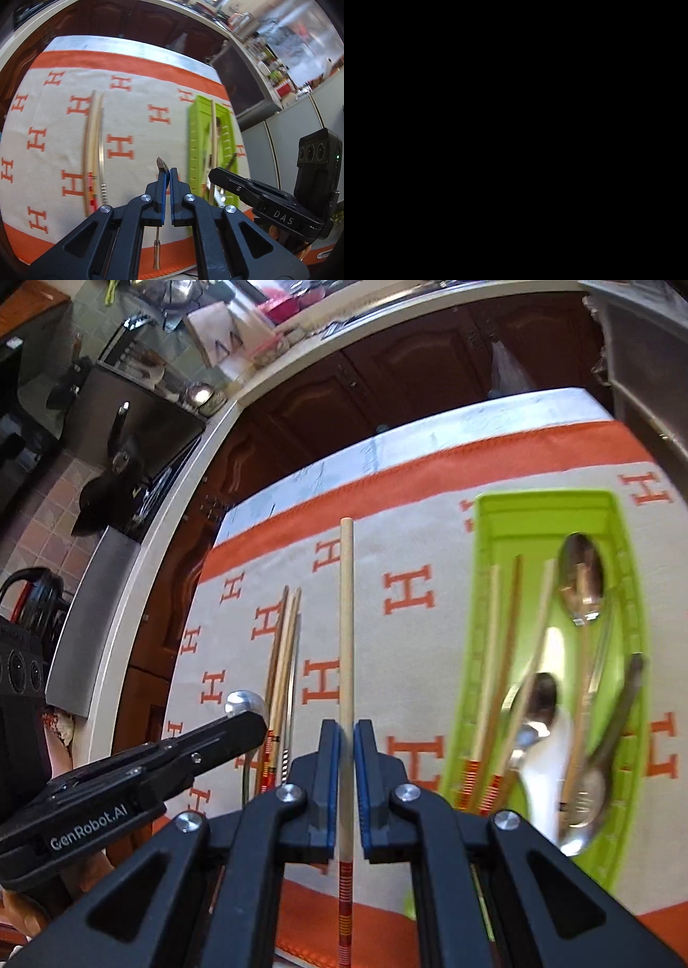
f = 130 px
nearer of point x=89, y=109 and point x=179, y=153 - point x=89, y=109
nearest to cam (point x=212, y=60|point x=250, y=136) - point x=250, y=136
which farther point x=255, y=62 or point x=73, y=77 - point x=255, y=62
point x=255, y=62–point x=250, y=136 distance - 56 centimeters
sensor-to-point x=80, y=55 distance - 25 centimeters
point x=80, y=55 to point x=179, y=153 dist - 36 centimeters
